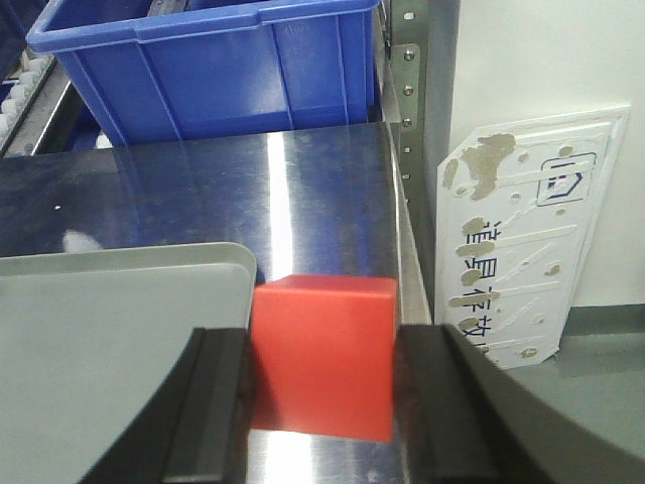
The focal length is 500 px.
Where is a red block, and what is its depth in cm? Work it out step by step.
Position in the image: (320, 328)
Edges: (255, 354), (392, 360)
Size in the image = √((392 - 255)² + (360 - 354)²) = 137 px
Real size ≈ 3.0 cm
Distance from the camera = focal length × real size / size in the image = 500 × 3.0 / 137 = 10.9 cm
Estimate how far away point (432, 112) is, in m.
0.86
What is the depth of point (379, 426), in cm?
10.7
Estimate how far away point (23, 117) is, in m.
0.74
